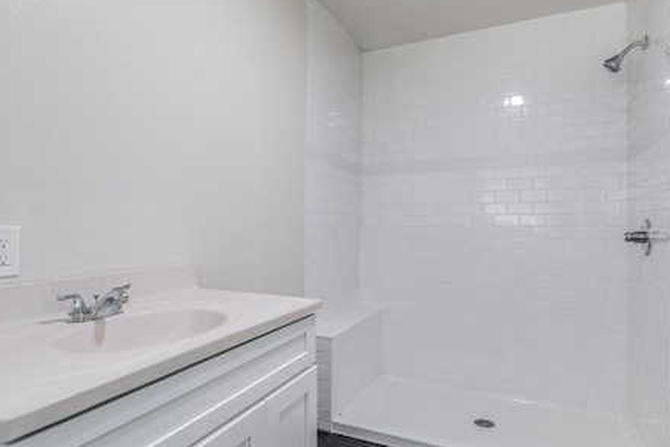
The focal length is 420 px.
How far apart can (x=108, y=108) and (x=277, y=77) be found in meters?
1.03

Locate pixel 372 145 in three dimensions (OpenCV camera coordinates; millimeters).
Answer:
(274, -572, 3106)

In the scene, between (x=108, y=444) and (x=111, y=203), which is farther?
(x=111, y=203)

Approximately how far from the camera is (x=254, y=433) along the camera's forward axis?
1.04 m

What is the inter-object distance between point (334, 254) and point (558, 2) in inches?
78.5

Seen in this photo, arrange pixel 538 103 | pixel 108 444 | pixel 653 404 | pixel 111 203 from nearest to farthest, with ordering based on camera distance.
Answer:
pixel 108 444 → pixel 111 203 → pixel 653 404 → pixel 538 103

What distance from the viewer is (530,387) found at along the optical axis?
261 cm

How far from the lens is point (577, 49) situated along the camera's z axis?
8.44 feet

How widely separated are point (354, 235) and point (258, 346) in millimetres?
2002

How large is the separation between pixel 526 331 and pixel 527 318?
0.26 ft

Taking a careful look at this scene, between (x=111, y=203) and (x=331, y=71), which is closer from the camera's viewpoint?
(x=111, y=203)

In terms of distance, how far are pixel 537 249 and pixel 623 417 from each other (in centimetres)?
104

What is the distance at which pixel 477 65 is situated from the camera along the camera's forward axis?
9.25 ft

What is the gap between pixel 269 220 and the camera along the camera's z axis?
2.11 metres

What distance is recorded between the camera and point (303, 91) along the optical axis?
242 centimetres

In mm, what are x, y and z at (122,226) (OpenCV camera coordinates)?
(-692, 12, 1350)

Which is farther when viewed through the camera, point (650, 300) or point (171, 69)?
point (650, 300)

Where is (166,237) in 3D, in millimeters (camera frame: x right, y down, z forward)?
(-613, 52, 1513)

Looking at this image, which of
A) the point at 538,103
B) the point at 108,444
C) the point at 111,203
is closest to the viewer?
the point at 108,444

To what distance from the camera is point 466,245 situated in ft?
9.17

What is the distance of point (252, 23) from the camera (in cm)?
200

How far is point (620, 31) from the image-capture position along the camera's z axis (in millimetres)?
2503

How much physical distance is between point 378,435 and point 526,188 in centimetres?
172
